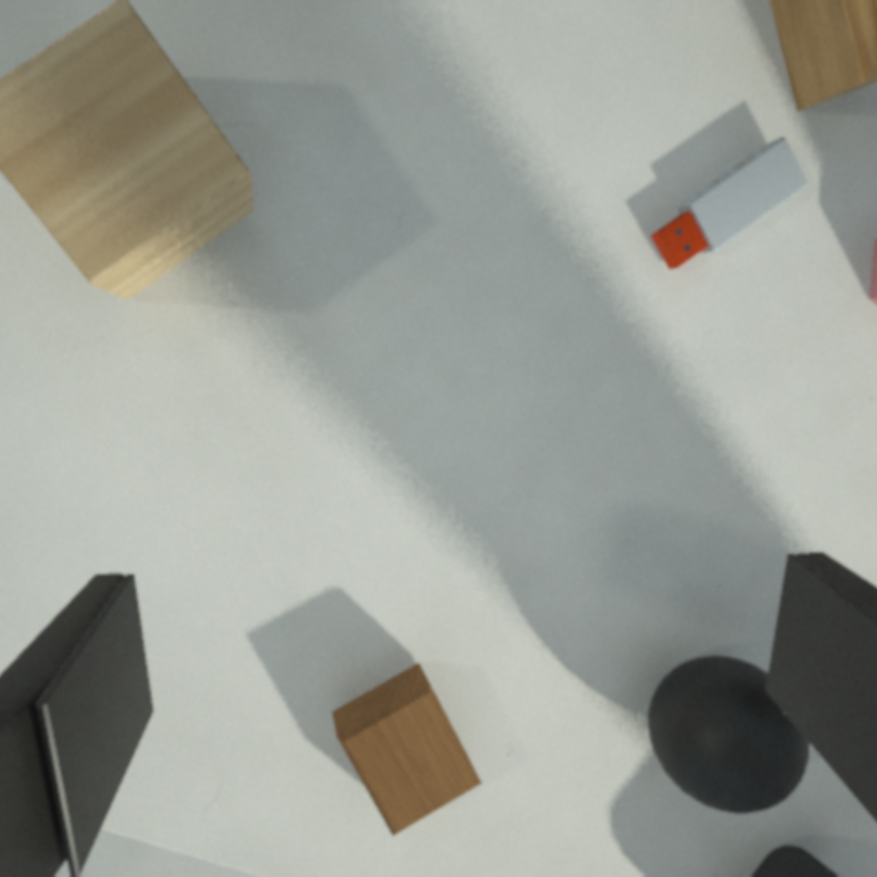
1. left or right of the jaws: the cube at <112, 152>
Left.
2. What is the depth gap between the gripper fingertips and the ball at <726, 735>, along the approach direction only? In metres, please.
0.065 m.
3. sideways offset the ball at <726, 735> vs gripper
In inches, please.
3.2 in right.
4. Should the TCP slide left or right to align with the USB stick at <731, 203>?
Right.
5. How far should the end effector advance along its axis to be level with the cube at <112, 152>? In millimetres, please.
66 mm.
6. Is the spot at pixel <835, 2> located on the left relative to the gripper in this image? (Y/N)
N.
